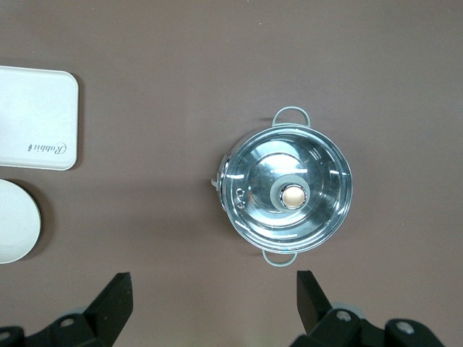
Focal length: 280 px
How wide is the pot near (283,182), so I know how far to open the claw? Use inches.
=> The real width of the pot near (283,182) is roughly 9.5 inches.
Estimate the true distance between the pot near (283,182) and the plate near (19,213). Use inches.
=> The actual distance between the pot near (283,182) and the plate near (19,213) is close to 24.0 inches.
Which has the larger depth value, the plate near (19,213) or the pot near (283,182)?
=> Given the plate near (19,213) and the pot near (283,182), the farther one from the lens is the plate.
